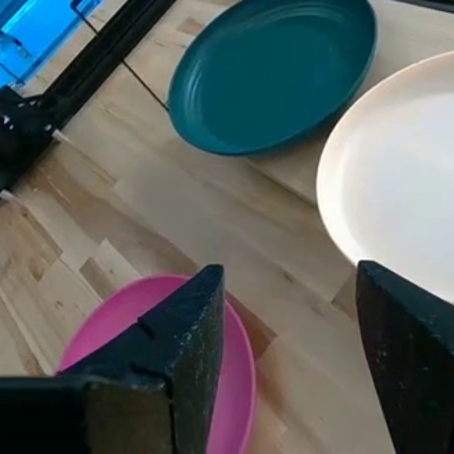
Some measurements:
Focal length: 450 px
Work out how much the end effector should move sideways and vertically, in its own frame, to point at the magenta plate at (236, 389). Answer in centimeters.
left by 2 cm and down by 19 cm

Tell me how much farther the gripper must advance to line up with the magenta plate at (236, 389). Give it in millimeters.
174 mm

